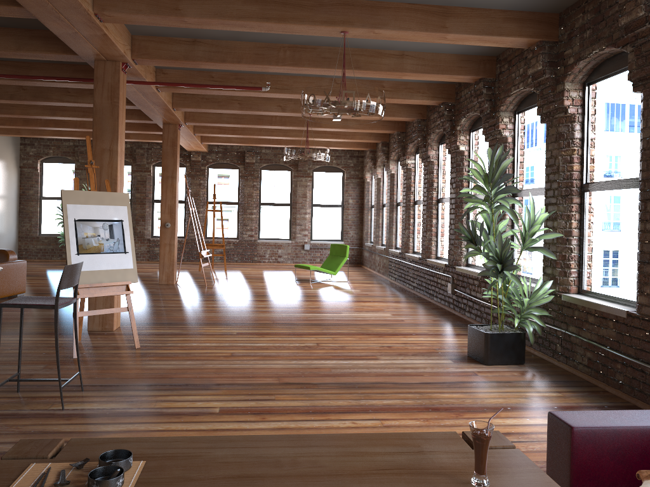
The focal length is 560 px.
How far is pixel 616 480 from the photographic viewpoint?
6.92 feet

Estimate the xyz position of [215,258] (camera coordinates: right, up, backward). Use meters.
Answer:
(-3.04, -1.14, -15.63)

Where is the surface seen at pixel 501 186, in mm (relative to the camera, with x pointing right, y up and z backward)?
(1659, 295, -5277)

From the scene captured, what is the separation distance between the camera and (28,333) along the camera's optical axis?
620cm

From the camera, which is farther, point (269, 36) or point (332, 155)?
point (332, 155)

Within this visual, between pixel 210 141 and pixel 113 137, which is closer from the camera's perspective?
pixel 113 137

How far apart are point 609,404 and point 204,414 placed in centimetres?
300

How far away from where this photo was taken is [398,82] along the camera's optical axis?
826cm

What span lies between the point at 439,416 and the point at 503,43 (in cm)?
365

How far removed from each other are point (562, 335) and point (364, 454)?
4.02m

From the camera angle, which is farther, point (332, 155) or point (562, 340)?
point (332, 155)

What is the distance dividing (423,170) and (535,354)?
4.88 m

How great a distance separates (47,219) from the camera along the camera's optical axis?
1528 centimetres

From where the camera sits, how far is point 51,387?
432cm

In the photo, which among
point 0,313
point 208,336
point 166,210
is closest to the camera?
point 0,313

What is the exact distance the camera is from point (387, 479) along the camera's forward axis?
5.68 feet

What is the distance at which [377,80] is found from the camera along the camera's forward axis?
8231 millimetres

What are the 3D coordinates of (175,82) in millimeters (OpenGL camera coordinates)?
(-1937, 1748, -7285)

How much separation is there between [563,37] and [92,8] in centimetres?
434

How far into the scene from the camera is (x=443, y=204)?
9.45m

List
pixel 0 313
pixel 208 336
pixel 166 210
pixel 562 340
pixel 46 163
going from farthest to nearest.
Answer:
pixel 46 163, pixel 166 210, pixel 208 336, pixel 562 340, pixel 0 313

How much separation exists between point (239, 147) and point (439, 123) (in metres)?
7.83

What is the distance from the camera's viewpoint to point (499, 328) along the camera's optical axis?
17.9 ft
